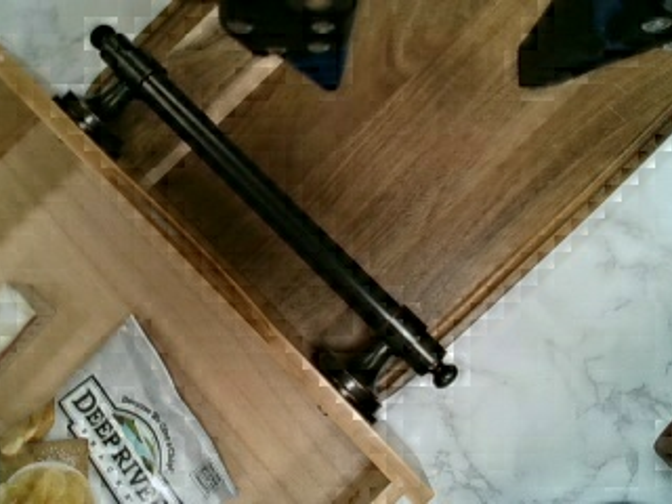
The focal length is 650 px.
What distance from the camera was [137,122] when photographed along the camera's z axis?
0.463 meters

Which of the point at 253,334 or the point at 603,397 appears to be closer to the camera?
the point at 253,334

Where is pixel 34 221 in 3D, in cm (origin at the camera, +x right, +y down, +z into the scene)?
(-21.0, -2.1, 44.4)

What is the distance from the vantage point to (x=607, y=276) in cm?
44.6

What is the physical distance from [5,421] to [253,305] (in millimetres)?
210

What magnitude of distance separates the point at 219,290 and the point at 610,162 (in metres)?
0.277

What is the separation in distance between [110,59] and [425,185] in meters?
0.221

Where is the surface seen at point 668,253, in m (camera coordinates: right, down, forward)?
(0.221, 0.001, 0.445)

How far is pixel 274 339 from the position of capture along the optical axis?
34.9cm

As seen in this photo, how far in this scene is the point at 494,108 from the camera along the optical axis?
452 mm

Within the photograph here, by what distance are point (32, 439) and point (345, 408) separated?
203 millimetres

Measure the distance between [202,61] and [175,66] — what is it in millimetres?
20

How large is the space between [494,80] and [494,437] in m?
0.243

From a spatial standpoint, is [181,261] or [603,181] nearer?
[181,261]

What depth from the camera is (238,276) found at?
0.426 metres

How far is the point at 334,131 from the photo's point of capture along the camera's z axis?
45.6cm

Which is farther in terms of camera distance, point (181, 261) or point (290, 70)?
point (290, 70)

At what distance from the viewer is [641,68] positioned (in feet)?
1.480

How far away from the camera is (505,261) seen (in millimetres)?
443

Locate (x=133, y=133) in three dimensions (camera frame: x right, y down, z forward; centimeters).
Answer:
(-14.7, -8.6, 46.2)

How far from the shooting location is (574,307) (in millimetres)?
445
